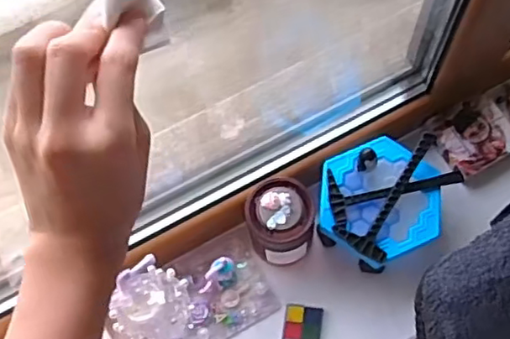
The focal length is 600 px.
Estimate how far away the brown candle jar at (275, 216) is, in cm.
60.2
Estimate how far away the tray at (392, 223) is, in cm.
62.4
